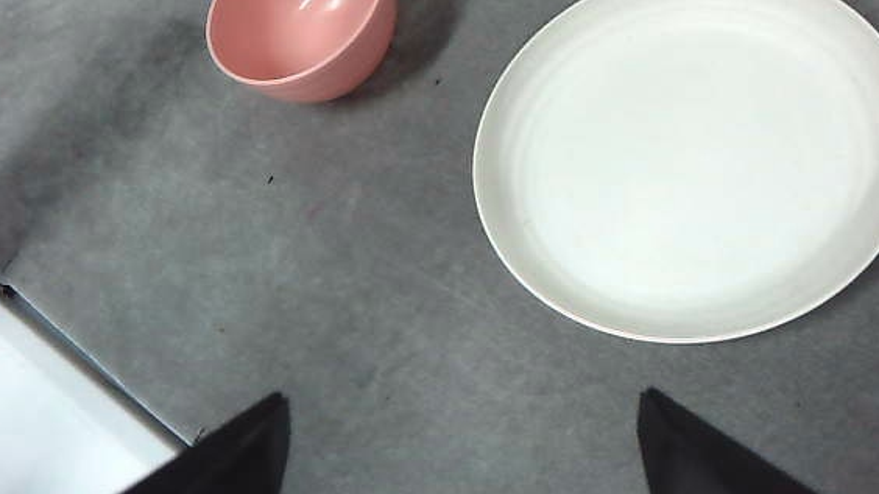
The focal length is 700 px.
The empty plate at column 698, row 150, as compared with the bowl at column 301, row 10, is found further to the right in the image.
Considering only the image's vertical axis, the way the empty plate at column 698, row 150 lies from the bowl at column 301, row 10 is down.
